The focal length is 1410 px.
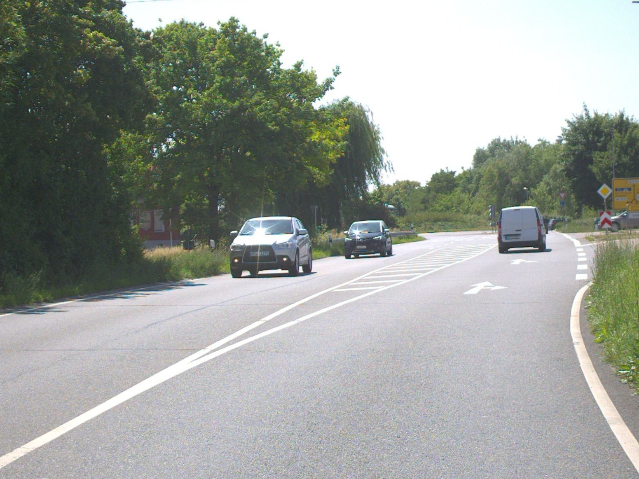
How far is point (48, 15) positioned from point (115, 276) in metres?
5.99

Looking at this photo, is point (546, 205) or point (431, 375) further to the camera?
point (546, 205)

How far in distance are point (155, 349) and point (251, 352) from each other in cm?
115

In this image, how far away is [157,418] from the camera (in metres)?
10.5

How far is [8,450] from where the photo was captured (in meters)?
8.94

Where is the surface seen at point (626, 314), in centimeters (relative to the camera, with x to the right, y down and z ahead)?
(336, 81, 1539)

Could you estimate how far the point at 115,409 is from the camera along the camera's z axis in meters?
10.7

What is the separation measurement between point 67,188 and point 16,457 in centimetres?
2319

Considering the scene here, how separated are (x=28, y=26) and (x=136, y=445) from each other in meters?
19.0

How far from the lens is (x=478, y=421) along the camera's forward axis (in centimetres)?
1013

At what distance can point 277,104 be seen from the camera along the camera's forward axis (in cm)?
6578

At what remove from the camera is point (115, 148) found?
119ft

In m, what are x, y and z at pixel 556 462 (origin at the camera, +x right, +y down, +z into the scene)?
(1.43, 1.34, 8.52)

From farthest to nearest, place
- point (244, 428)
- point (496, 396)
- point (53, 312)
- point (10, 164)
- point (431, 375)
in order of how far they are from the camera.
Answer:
point (10, 164), point (53, 312), point (431, 375), point (496, 396), point (244, 428)

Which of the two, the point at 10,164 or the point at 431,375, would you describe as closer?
the point at 431,375

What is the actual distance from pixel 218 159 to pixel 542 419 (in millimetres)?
57306

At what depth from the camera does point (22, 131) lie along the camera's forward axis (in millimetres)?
29132

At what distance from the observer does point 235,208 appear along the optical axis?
69091 millimetres

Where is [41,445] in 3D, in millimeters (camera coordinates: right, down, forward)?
(-1786, 1317, 9101)

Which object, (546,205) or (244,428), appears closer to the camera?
(244,428)

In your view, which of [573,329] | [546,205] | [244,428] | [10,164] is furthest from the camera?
[546,205]

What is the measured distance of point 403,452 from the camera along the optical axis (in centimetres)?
885

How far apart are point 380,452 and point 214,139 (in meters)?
63.2
